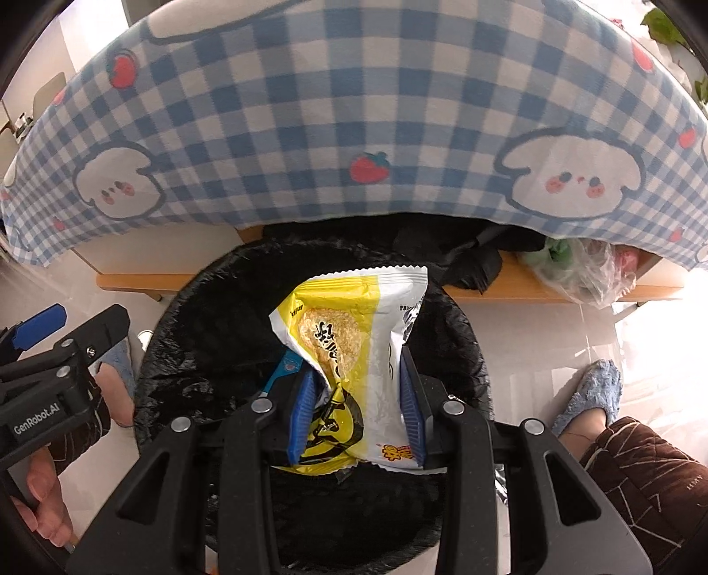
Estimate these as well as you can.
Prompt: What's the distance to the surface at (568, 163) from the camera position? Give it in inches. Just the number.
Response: 4.5

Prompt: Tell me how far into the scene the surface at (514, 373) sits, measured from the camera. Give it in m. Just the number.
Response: 0.402

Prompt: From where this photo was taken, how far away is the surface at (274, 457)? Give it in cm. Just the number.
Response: 6.1

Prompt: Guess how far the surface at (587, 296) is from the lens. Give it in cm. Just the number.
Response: 24.5

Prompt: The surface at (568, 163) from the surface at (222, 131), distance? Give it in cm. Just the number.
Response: 19.5

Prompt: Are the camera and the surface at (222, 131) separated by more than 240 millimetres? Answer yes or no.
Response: No.

